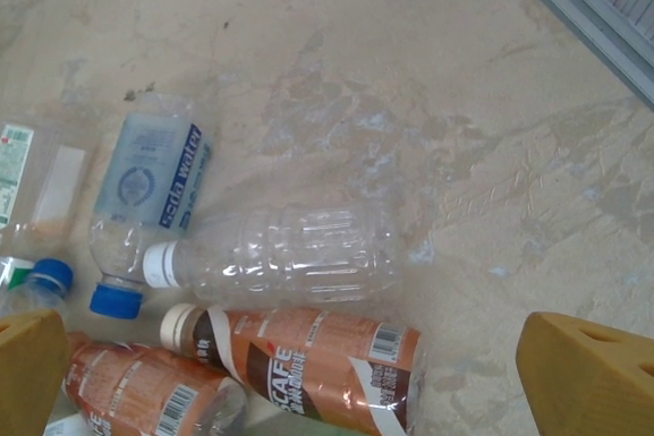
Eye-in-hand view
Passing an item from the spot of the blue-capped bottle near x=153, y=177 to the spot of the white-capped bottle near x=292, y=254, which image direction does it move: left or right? right
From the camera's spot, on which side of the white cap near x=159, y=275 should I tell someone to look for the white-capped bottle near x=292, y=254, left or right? right
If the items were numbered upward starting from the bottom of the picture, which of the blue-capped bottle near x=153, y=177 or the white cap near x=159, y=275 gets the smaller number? the white cap
